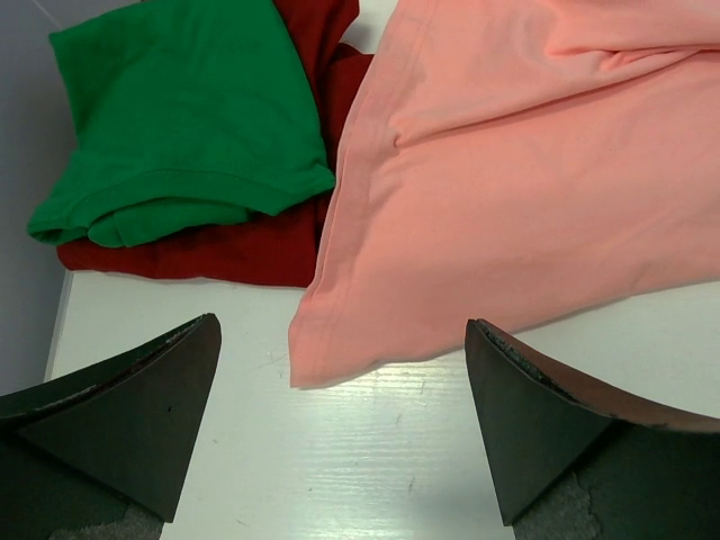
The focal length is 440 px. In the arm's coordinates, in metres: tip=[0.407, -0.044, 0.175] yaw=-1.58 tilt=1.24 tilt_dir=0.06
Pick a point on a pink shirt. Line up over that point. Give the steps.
Pink shirt: at (518, 191)
Going straight down, the gripper lands at: (401, 380)
Offset right in the picture ~ 0.088 m
Offset up in the picture ~ 0.132 m
Picture right, in the arm's axes = (cos(yaw), sin(yaw)) = (cos(-1.58), sin(-1.58)) = (-0.009, -1.000)
Picture up, in the arm's axes = (-sin(yaw), cos(yaw)) = (1.000, -0.009)
Move = offset right * picture right + offset up * picture up = 0.088 * (-0.009, -1.000) + 0.132 * (1.000, -0.009) = (0.131, -0.089) m
New position = tip + move = (0.407, -0.044) + (0.131, -0.089) = (0.538, -0.133) m
Length of the move = sqrt(0.131**2 + (-0.089)**2) = 0.158 m
Lined up to begin with (within 0.02 m)? 0.158 >= 0.02, so no
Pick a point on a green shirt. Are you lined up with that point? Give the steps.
Green shirt: at (180, 113)
Going straight down, the gripper lands at: (401, 380)
Offset right in the picture ~ -0.158 m
Offset up in the picture ~ 0.196 m
Picture right, in the arm's axes = (cos(yaw), sin(yaw)) = (cos(-1.58), sin(-1.58)) = (-0.009, -1.000)
Picture up, in the arm's axes = (-sin(yaw), cos(yaw)) = (1.000, -0.009)
Move = offset right * picture right + offset up * picture up = -0.158 * (-0.009, -1.000) + 0.196 * (1.000, -0.009) = (0.197, 0.156) m
New position = tip + move = (0.407, -0.044) + (0.197, 0.156) = (0.604, 0.112) m
Length of the move = sqrt(0.197**2 + 0.156**2) = 0.251 m
Lined up (within 0.02 m)? 0.251 >= 0.02, so no
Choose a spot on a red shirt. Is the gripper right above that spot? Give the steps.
Red shirt: at (225, 253)
Going straight down, the gripper lands at: (401, 380)
Offset right in the picture ~ -0.129 m
Offset up in the picture ~ 0.093 m
Picture right, in the arm's axes = (cos(yaw), sin(yaw)) = (cos(-1.58), sin(-1.58)) = (-0.009, -1.000)
Picture up, in the arm's axes = (-sin(yaw), cos(yaw)) = (1.000, -0.009)
Move = offset right * picture right + offset up * picture up = -0.129 * (-0.009, -1.000) + 0.093 * (1.000, -0.009) = (0.094, 0.128) m
New position = tip + move = (0.407, -0.044) + (0.094, 0.128) = (0.501, 0.084) m
Length of the move = sqrt(0.094**2 + 0.128**2) = 0.159 m
Lined up (within 0.02 m)? 0.159 >= 0.02, so no
